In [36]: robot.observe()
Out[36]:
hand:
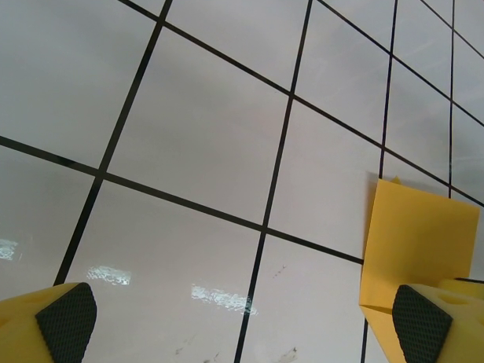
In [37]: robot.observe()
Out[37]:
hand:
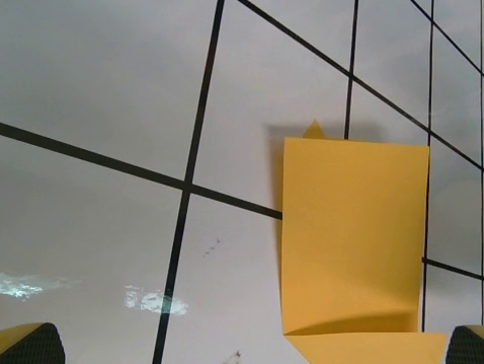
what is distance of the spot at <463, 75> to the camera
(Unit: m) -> 0.363 meters
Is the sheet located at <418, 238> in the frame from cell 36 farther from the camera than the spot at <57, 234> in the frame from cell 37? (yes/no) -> Yes
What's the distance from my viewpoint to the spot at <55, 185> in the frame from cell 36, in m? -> 0.144 meters
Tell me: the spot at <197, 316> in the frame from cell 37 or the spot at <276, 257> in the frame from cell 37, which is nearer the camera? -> The spot at <197, 316> in the frame from cell 37
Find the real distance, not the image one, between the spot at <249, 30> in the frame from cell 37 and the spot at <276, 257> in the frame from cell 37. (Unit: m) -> 0.113 meters
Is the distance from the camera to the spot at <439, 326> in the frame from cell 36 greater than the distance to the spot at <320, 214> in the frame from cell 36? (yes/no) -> No
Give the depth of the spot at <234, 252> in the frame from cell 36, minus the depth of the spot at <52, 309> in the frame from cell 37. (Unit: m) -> 0.052 meters
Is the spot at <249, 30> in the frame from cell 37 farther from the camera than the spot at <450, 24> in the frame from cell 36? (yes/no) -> No
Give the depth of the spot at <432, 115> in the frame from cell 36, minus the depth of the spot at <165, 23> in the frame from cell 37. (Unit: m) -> 0.141 meters
